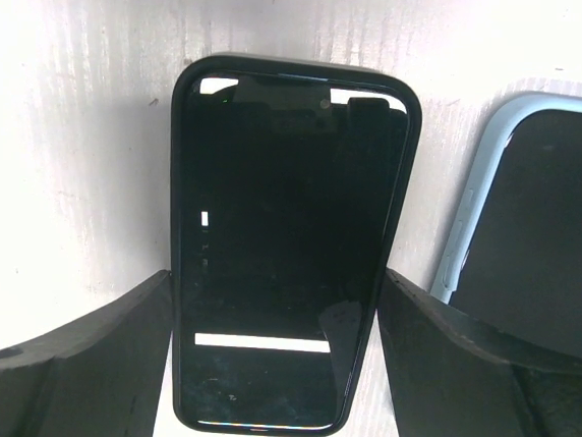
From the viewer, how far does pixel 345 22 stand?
12.0 cm

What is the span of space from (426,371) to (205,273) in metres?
0.074

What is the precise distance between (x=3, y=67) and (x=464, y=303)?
0.575 ft

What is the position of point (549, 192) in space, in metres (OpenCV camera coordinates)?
(0.087, -0.009, 0.135)

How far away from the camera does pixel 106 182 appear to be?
136mm

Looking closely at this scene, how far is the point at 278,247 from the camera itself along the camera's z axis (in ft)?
0.423

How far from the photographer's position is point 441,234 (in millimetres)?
149

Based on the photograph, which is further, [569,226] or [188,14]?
[569,226]

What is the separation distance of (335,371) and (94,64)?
0.135 metres

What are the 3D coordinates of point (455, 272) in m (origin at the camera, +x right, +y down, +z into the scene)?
(0.060, 0.020, 0.146)

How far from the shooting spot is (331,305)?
0.139m

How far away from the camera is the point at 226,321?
0.458ft

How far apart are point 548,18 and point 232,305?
0.441ft

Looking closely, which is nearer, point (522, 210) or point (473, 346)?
point (473, 346)

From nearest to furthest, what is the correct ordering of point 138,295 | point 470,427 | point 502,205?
point 470,427 → point 138,295 → point 502,205

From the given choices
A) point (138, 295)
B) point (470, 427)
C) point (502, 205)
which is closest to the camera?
point (470, 427)

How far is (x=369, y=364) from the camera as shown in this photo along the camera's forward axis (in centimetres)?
17.2

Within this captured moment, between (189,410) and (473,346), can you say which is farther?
(189,410)

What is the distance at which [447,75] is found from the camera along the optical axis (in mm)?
128

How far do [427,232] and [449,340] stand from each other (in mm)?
72

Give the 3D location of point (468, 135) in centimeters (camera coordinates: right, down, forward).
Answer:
(6.0, -2.8, 13.5)

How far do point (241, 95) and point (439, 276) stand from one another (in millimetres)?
99

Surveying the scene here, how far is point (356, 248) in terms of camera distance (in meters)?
0.131
